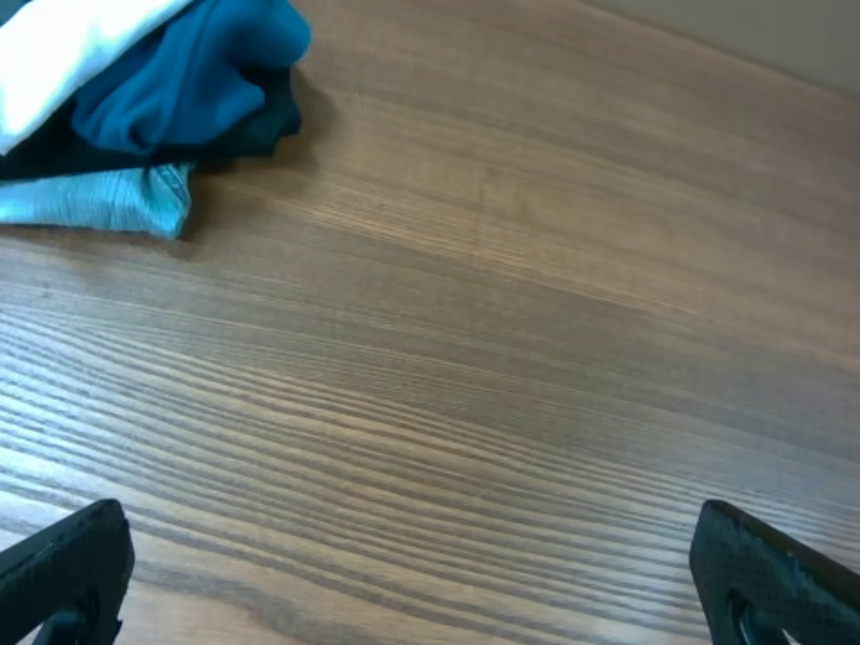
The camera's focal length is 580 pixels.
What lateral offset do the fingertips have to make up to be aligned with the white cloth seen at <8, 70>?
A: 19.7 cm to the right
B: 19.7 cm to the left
B
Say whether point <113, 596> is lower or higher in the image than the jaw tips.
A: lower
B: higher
A
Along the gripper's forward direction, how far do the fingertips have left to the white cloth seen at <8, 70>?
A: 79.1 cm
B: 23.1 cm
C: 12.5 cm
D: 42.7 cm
B
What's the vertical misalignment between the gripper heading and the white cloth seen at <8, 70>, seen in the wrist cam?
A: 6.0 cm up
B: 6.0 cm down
A
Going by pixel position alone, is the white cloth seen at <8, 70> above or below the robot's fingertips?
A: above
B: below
A
